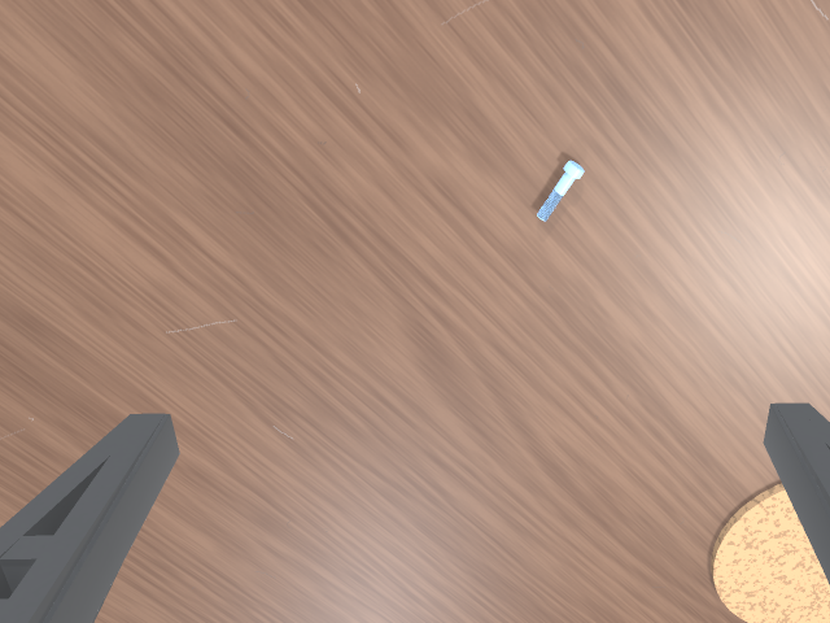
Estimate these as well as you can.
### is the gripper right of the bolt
No

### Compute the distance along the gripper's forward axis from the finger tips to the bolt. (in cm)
15.7 centimeters

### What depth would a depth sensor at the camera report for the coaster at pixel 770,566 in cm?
34.7 centimeters

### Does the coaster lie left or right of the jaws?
Right

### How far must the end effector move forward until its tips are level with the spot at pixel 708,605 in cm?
16.4 centimeters

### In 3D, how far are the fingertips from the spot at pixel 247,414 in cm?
21.5 centimeters

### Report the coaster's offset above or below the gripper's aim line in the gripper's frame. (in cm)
Down: 19.4 centimeters

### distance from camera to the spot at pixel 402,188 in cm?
26.3 centimeters

